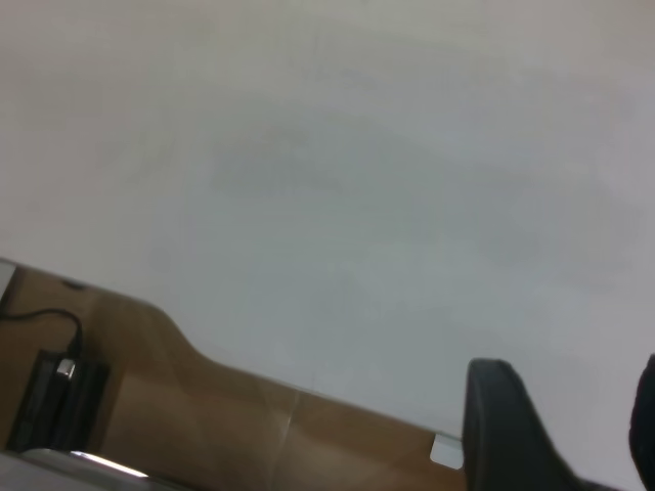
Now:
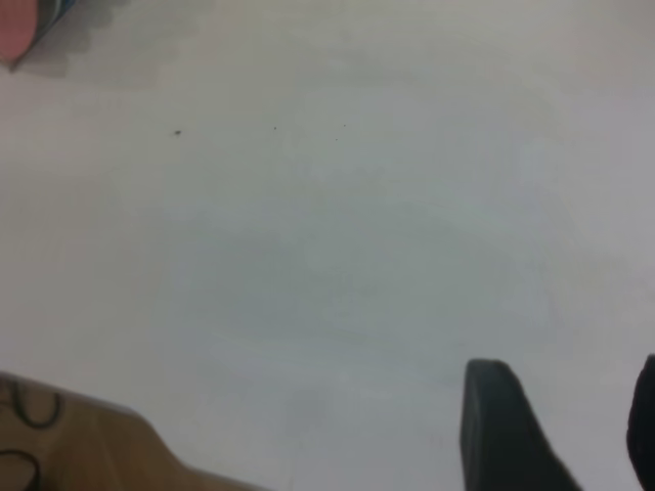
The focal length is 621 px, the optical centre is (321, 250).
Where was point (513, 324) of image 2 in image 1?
[555, 217]
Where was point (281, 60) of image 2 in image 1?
out of view
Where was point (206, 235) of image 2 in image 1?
[220, 117]
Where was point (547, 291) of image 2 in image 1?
[595, 179]
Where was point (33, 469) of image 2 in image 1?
[75, 326]
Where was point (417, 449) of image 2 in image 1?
[443, 348]
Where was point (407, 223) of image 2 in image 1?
[444, 102]
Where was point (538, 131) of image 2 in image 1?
out of view
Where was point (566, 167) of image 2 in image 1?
[630, 32]
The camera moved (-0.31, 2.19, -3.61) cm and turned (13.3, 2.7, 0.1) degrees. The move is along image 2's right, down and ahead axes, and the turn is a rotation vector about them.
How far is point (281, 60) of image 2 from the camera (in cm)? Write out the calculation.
In image 1: out of view, so can't triangulate
Depth by eye ~ 61.3 cm
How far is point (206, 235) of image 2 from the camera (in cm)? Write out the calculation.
In image 1: (220, 117)
Lens distortion: small
With the camera's turn undone = (220, 117) rotated by (-13.3, -2.7, -0.1) degrees = (192, 263)
Parallax in y = 263 - 235 = 28 px
Pixels from centre = 263 - 250 = 13 px
Depth = (focal length * move down - pixels from centre * move ahead) / parallax = (621 * 2.19 - 13 * (-3.61)) / 28 = (1359.99 - (-46.93)) / 28 = 1406.92 / 28 = 50.2 cm
